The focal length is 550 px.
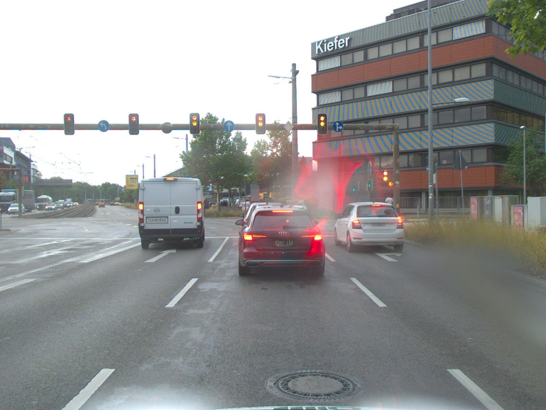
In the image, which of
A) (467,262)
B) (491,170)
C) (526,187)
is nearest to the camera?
(467,262)

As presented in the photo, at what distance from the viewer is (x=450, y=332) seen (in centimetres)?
641

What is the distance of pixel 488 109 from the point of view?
5294cm

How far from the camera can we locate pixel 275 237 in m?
10.6

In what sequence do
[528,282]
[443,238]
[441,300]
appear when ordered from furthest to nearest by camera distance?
1. [443,238]
2. [528,282]
3. [441,300]

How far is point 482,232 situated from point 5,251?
46.0ft

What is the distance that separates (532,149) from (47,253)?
4403 centimetres

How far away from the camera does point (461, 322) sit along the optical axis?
275 inches

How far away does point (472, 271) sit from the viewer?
1192 cm

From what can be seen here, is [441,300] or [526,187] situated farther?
[526,187]

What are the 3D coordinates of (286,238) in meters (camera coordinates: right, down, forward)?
(0.25, 0.62, 10.62)

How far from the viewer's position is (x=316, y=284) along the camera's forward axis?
411 inches

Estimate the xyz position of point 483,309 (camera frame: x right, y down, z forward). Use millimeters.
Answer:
(2979, 1414, 7735)

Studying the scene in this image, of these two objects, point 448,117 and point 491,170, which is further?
point 448,117

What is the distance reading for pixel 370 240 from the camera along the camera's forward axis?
16061 mm

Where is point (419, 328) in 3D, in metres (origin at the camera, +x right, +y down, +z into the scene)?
(1.82, 1.45, 6.79)

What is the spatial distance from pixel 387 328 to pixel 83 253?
12297 millimetres

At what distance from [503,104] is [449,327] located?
173 feet

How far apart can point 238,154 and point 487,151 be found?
2590 cm

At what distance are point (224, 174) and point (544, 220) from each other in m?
44.3

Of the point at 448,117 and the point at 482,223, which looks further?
the point at 448,117

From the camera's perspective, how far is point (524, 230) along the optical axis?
14.6m

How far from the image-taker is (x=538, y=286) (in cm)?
988
